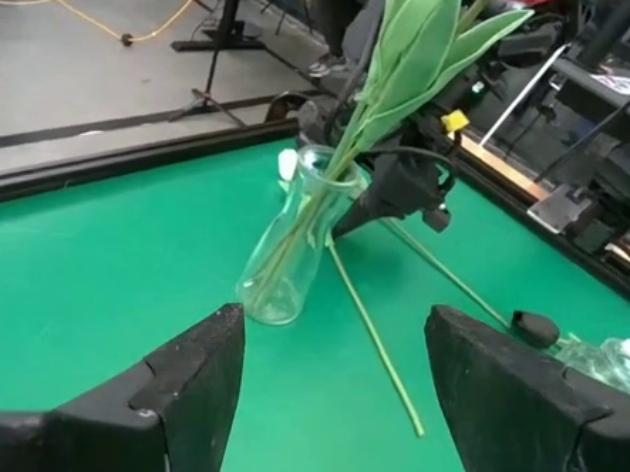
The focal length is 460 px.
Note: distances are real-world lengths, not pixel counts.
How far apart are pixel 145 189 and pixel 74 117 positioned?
5.736 feet

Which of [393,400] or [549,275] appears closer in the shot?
[393,400]

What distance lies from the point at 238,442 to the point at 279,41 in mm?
3387

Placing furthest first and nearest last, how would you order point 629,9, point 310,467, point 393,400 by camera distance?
1. point 629,9
2. point 393,400
3. point 310,467

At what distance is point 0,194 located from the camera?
37.9 centimetres

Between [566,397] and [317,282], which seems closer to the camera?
[566,397]

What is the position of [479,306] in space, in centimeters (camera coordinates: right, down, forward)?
(17.9, 7.7, 51.5)

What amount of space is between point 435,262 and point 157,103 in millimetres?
2025

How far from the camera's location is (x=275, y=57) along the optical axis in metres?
3.153

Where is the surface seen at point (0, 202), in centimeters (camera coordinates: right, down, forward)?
(-27.4, -2.9, 38.1)

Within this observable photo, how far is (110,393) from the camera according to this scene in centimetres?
6.2

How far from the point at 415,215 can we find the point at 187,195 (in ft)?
0.972

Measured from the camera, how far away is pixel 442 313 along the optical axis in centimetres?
10.0

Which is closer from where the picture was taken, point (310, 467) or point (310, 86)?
point (310, 467)

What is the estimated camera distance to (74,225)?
39.5 centimetres

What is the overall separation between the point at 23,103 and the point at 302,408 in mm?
2059

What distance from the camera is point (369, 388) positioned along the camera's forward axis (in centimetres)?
38.1

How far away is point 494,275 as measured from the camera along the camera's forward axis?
1.863 feet

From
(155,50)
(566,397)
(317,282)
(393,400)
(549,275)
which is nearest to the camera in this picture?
(566,397)

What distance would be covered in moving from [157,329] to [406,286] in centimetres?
26.3

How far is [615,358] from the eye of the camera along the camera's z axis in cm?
35.7

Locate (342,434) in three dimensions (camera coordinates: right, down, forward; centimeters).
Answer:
(2.0, 14.9, 34.3)

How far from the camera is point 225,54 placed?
2.893 metres
